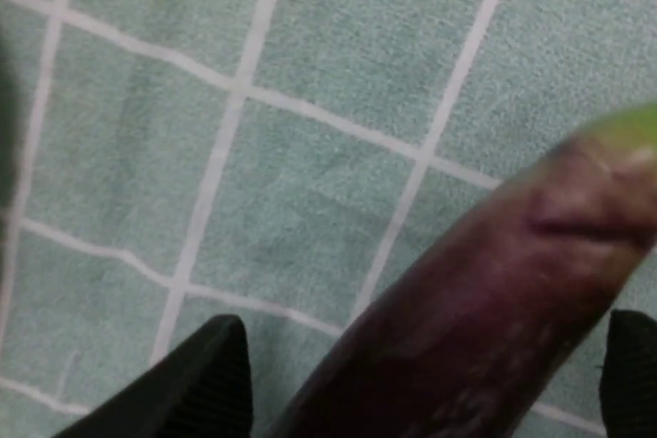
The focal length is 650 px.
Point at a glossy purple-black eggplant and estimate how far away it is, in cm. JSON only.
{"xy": [473, 310], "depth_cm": 10.7}
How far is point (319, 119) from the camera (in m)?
0.14
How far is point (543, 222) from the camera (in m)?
0.11
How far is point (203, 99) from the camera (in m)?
0.14
